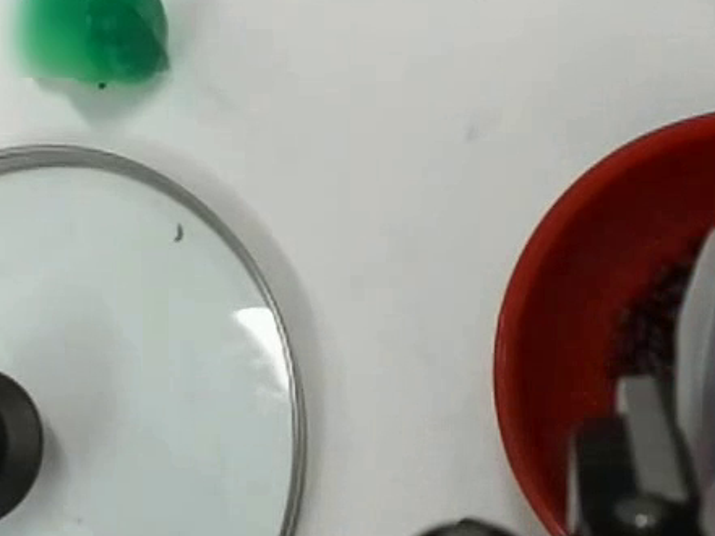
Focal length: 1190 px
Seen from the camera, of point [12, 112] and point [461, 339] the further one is point [12, 112].
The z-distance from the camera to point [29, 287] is 51.7 cm.
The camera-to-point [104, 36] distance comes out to 48.0 cm.
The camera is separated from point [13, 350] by 51.4 cm.
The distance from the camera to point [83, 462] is 49.2 cm.
